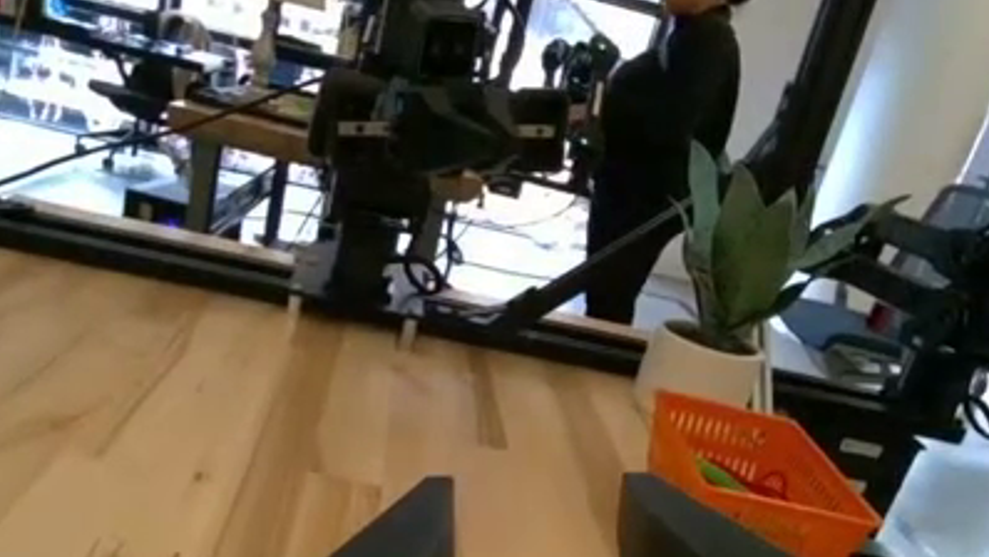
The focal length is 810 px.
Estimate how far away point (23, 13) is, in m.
3.81
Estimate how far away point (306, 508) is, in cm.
44.2
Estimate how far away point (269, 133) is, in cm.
202.6
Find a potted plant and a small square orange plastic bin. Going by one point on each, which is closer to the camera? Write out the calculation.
Potted plant: at (746, 237), depth ~ 64.6 cm
Small square orange plastic bin: at (801, 510), depth ~ 45.7 cm
Compare the depths: 45.7 < 64.6
Answer: small square orange plastic bin
